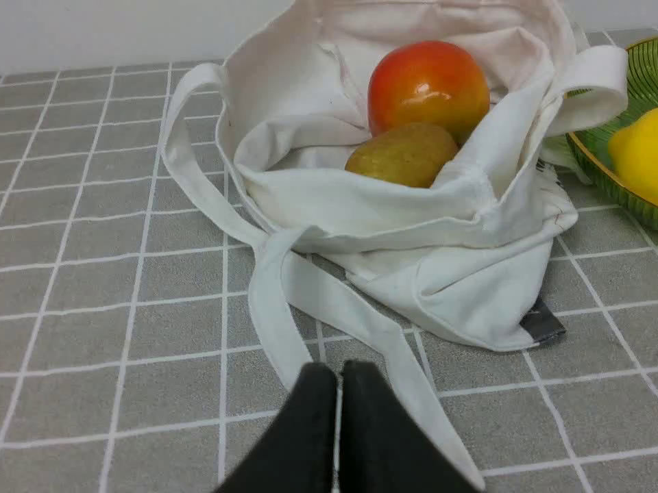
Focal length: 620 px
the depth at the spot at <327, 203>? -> 27.8 centimetres
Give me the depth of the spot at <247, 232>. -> 33.0 centimetres
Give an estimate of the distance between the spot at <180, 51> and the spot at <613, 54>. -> 35.8 centimetres
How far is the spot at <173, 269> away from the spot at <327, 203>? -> 10.1 centimetres
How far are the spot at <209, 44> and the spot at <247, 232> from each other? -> 25.1 centimetres
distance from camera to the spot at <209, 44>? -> 51.5 centimetres
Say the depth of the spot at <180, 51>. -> 51.6 centimetres
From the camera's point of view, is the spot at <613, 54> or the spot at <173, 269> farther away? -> The spot at <173, 269>
